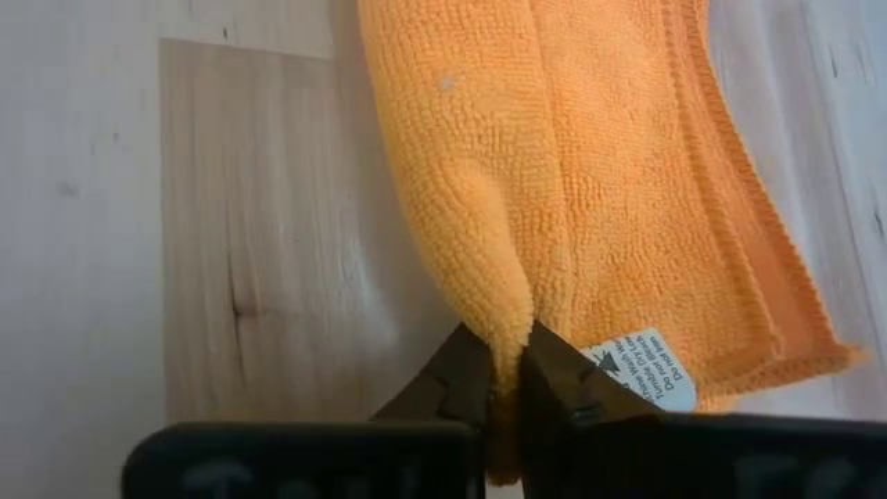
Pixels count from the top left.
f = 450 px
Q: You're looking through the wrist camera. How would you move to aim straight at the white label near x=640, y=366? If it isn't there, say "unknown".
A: right by 40 mm and down by 12 mm
